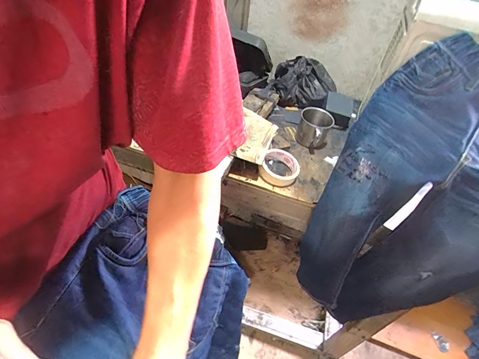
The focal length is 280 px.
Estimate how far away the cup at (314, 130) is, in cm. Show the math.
Opposite edges: (320, 108), (309, 148)
True size ≈ 10.6 cm
Size in the image = √((320 − 309)² + (148 − 108)²) = 41 px
Depth = focal length × true size ÷ size in the image = 280 × 10.6 ÷ 41 = 72.4 cm
